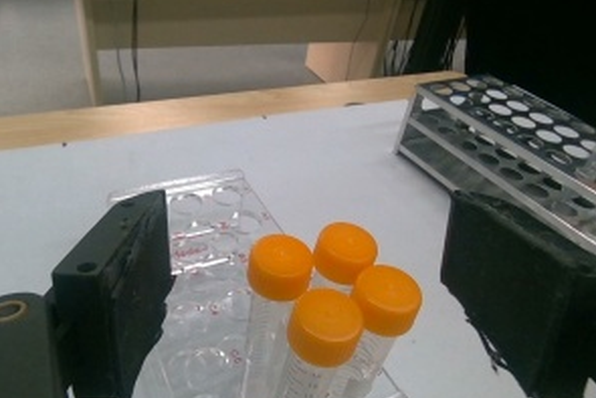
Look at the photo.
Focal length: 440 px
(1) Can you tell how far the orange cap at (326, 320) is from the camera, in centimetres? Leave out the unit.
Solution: 12.2
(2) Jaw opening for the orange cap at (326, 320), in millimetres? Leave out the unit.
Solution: 19
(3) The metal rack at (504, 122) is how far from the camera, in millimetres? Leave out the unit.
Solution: 349
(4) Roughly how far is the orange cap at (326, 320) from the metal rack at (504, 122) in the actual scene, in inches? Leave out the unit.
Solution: 12.0
